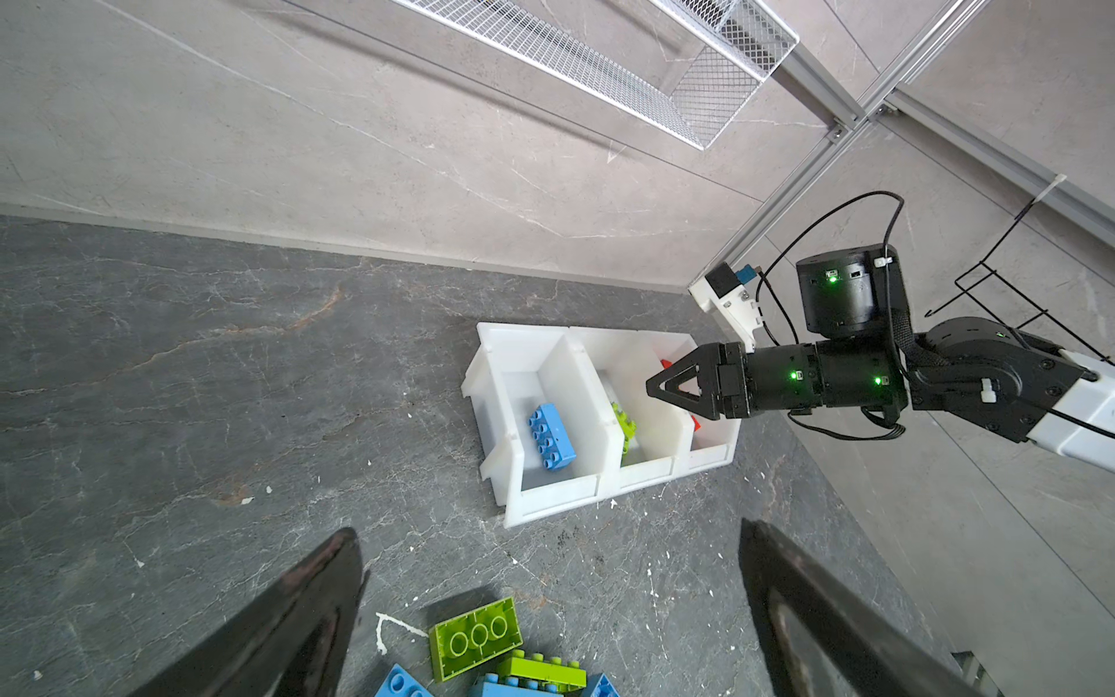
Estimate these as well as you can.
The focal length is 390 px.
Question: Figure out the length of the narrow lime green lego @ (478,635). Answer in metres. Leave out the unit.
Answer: 0.067

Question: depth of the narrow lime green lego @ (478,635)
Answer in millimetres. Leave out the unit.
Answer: 298

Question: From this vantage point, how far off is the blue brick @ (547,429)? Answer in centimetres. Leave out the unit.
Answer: 43.1

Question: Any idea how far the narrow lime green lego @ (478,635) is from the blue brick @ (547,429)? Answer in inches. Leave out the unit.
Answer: 7.2

